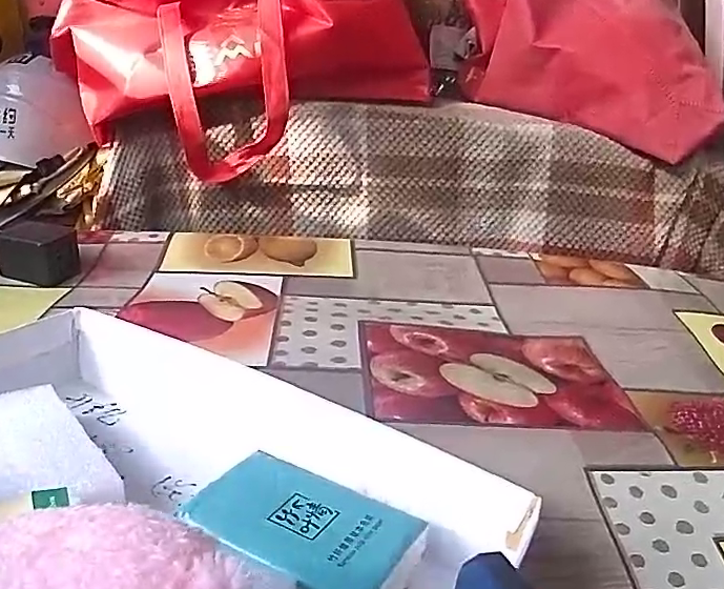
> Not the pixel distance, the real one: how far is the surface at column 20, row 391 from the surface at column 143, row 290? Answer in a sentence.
The distance separating the surface at column 20, row 391 and the surface at column 143, row 290 is roughly 8 in.
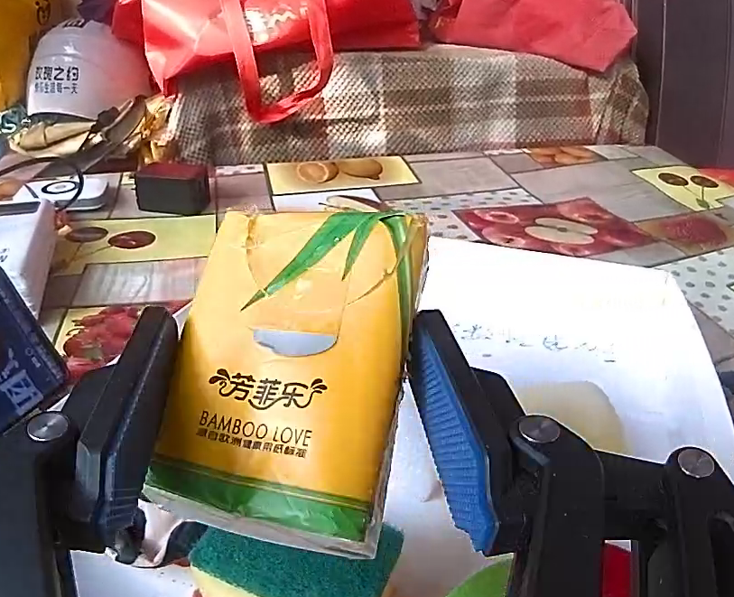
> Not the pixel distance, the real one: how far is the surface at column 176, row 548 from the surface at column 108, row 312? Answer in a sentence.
The distance separating the surface at column 176, row 548 and the surface at column 108, row 312 is roughly 8 in.
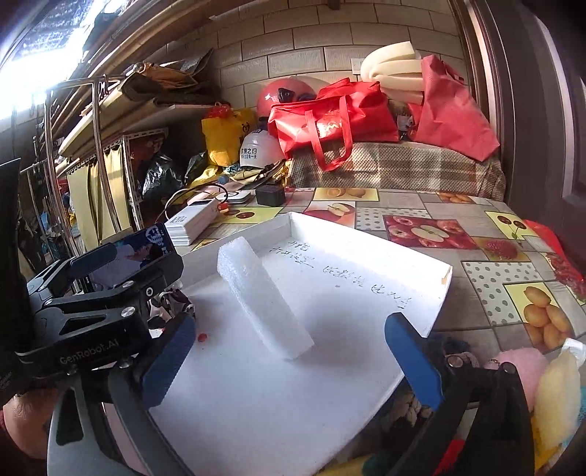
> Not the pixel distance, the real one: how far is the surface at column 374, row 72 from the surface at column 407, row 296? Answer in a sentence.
The distance separating the surface at column 374, row 72 and the surface at column 407, row 296 is roughly 28 in.
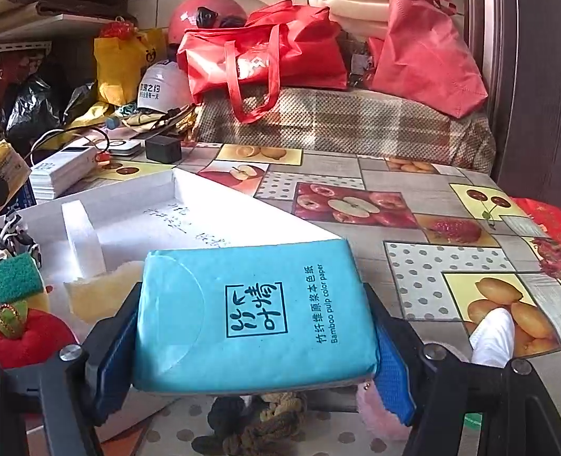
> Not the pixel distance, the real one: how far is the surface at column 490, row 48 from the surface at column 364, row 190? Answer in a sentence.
The distance separating the surface at column 490, row 48 and the surface at column 364, row 190 is roughly 24 in.
